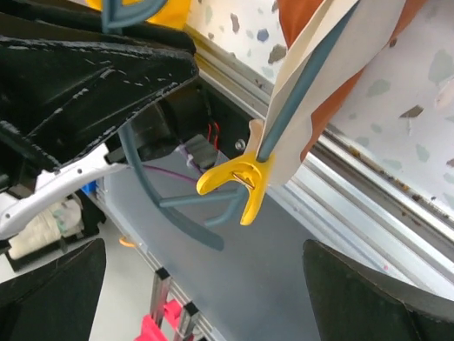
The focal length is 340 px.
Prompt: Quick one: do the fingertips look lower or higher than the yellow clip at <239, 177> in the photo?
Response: lower

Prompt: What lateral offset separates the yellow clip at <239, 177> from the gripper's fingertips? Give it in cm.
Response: 1.9 right

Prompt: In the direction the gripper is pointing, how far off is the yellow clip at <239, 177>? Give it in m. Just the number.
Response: 0.049

